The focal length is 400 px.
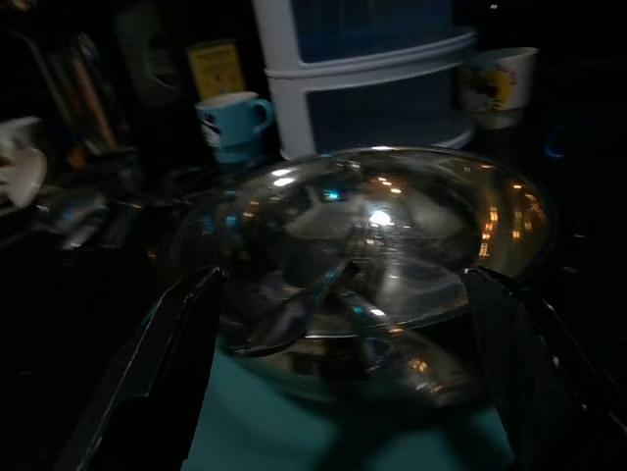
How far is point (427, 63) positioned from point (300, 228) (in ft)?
0.803

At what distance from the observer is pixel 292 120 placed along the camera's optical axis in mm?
448

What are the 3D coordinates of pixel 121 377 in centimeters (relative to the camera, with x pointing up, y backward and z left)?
(-2.4, -6.6, 3.2)

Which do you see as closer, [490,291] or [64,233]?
[490,291]

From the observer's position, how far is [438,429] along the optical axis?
0.505 feet

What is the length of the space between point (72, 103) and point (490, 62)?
55.1 cm

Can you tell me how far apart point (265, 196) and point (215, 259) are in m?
0.066

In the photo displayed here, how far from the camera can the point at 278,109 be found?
1.508 feet

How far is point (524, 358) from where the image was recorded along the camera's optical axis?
0.076 metres

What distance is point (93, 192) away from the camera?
0.456 metres

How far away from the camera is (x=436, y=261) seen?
7.69 inches

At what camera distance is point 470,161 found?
213 millimetres

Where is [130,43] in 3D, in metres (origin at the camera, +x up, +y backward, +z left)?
(0.255, -0.531, 0.246)

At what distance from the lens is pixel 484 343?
93 millimetres

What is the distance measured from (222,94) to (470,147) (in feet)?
1.199

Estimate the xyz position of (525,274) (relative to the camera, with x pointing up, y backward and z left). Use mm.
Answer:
(-15, -145, -79)

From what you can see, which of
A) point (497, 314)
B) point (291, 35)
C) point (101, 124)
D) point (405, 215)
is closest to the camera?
point (497, 314)

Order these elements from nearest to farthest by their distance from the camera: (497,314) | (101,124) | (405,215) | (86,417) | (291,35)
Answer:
(86,417), (497,314), (405,215), (291,35), (101,124)

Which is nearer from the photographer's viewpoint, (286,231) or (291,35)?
(286,231)

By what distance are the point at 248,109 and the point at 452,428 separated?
1.571 feet

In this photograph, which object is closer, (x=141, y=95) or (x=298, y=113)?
(x=298, y=113)

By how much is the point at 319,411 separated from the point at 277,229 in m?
0.102

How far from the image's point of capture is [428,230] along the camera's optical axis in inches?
8.27
